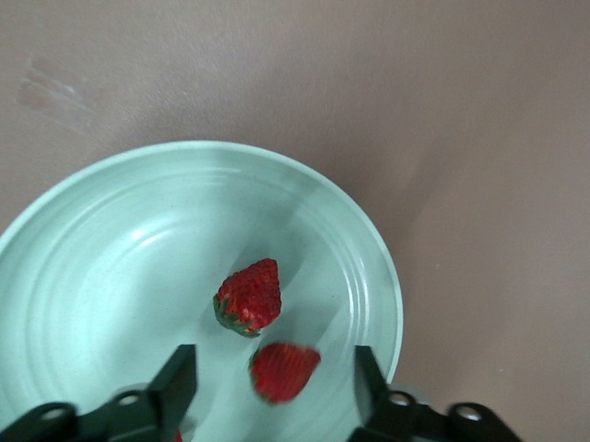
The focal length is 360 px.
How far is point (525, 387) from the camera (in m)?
0.254
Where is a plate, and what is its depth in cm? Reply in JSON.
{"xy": [111, 231], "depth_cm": 16.7}
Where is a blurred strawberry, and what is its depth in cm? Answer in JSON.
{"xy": [284, 370], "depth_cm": 18.6}
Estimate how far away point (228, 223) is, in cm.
17.9
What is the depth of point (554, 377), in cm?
25.9
